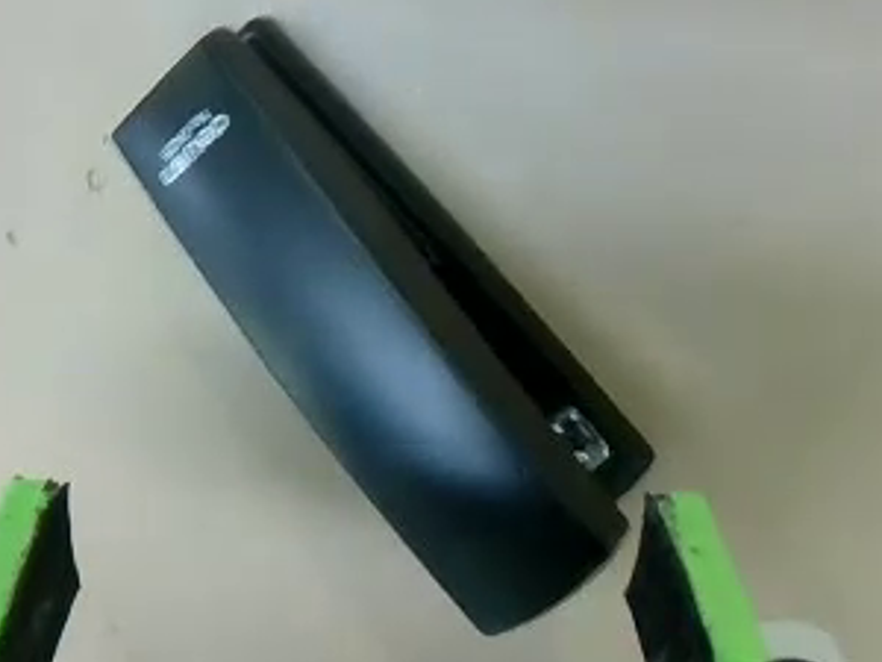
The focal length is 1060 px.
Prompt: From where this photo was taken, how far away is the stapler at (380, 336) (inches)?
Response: 6.4 in.

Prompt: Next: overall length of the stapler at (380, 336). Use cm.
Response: 10.9 cm.

